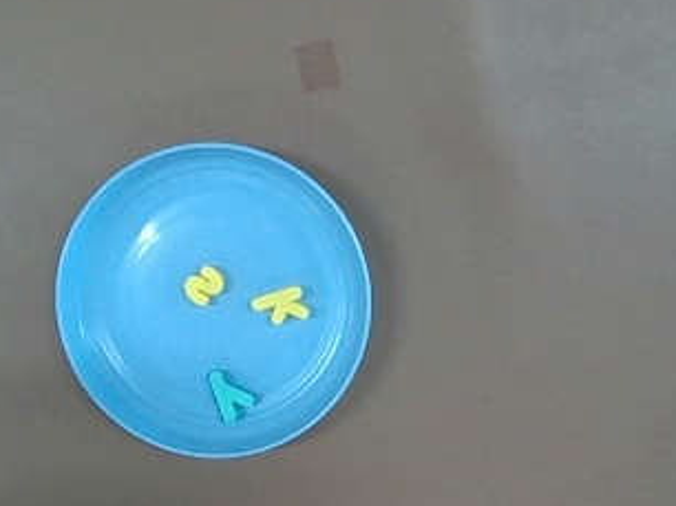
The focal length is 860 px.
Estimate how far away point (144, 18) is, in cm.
53.7
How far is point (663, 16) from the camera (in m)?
0.525
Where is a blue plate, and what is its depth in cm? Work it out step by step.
Position in the image: (226, 378)
Edge pixels: (56, 300), (370, 300)
Span in the image = 370 − 56 = 314 px
Real span ≈ 19.6 cm
Depth = focal length × real span / span in the image = 860 × 19.6 / 314 = 53.7 cm
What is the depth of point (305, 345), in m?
0.554
